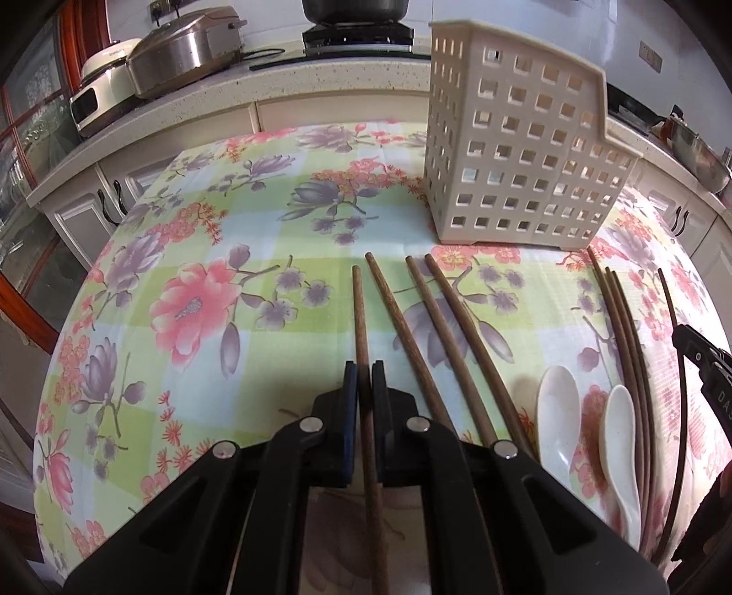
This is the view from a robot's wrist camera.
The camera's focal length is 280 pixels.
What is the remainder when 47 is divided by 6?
The remainder is 5, because 6 times 7 is 42 and 47 minus 42 is 5.

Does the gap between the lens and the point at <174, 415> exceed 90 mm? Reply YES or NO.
YES.

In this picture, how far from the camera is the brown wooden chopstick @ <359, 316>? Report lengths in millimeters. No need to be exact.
159 mm.

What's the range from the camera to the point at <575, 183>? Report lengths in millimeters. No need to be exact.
135 mm.

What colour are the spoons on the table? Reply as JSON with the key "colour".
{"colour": "white"}

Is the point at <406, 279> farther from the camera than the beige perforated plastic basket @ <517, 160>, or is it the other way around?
The point at <406, 279>.

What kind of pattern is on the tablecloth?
Flowers over pale checks

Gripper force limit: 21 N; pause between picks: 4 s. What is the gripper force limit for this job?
21 N

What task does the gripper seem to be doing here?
Picking up or sorting chopsticks

